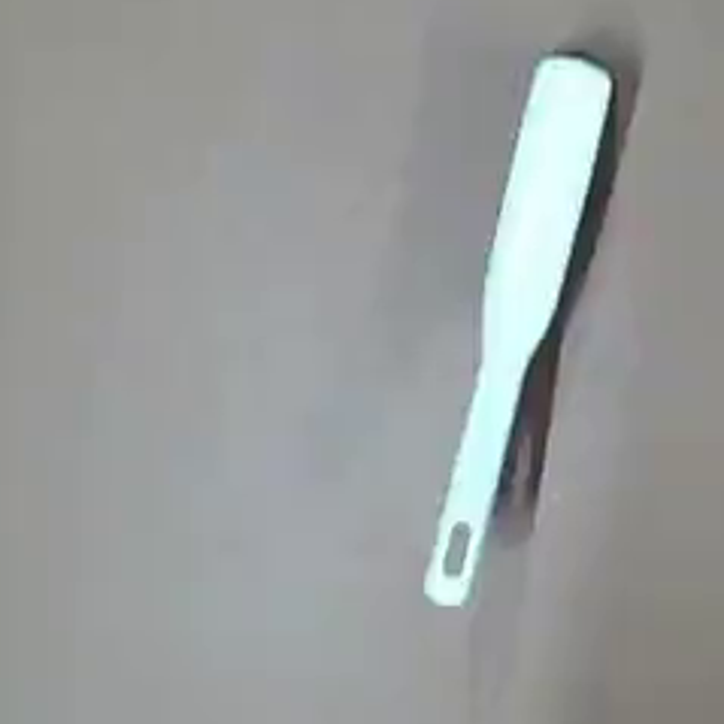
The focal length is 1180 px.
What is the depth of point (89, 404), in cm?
67.0
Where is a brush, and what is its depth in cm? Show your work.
Location: (516, 313)
Endpoints: (443, 603), (579, 59)
Size in pixels = √((579 − 443)² + (603 − 59)²) = 561 px
Physical size ≈ 27.3 cm
Distance = focal length × physical size ÷ size in pixels = 1180 × 27.3 ÷ 561 = 57.4 cm
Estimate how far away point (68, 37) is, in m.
0.64
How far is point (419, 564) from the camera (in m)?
0.67
